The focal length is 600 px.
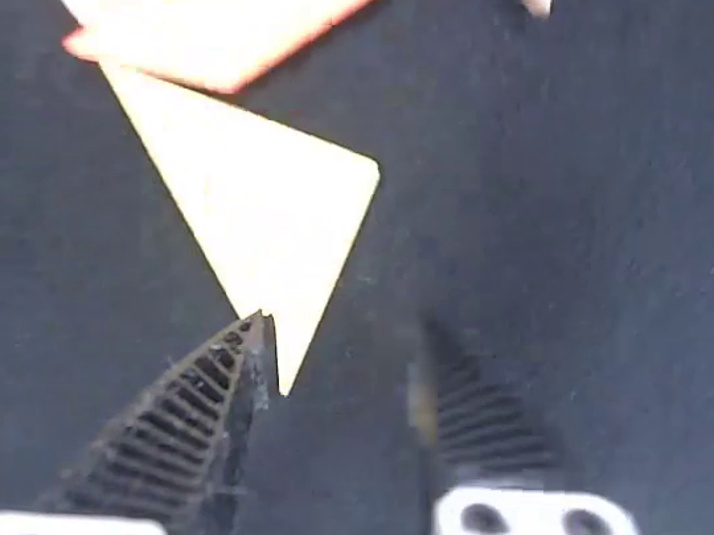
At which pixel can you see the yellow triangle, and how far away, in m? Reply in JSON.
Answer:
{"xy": [258, 205], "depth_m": 0.156}

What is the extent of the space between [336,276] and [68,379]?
77 mm

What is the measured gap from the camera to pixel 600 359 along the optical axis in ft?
0.70

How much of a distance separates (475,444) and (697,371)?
0.18m

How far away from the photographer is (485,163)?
0.17 m

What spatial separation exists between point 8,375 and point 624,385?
0.650ft

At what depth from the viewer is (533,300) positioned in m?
0.20

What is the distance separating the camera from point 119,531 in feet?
0.24

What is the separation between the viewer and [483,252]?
18.3 cm

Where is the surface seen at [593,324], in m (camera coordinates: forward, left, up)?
(0.207, -0.079, -0.019)

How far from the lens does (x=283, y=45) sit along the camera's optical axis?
0.465ft

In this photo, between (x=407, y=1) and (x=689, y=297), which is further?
(x=689, y=297)

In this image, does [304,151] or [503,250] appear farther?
[503,250]

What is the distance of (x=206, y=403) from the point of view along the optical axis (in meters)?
0.10

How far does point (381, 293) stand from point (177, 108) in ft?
0.25

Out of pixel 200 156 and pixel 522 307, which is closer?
pixel 200 156

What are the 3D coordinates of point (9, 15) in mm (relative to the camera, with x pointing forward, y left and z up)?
(124, 75, 54)

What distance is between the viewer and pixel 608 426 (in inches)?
8.92
